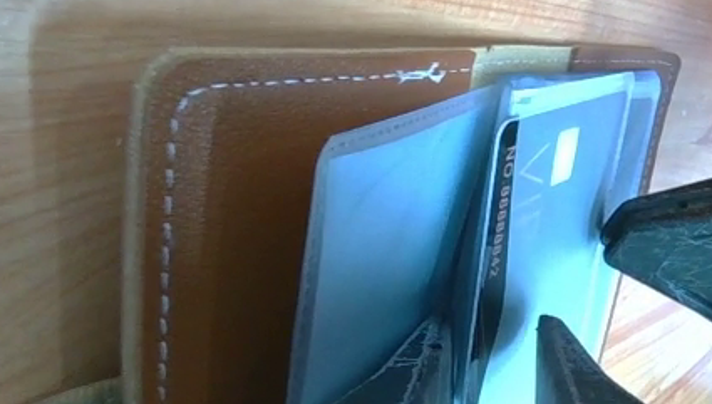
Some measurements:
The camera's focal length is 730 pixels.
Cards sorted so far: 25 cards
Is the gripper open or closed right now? The gripper is open.
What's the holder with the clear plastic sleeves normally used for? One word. Storage
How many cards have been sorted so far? 25 cards have been sorted so far.
Point (707,386): how much farther than point (441,79), in m? Approx. 0.287 meters.
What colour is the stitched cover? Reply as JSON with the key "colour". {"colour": "brown"}
What's the distance from my viewpoint to the spot at (498,228), in m? Approx. 0.132 meters.
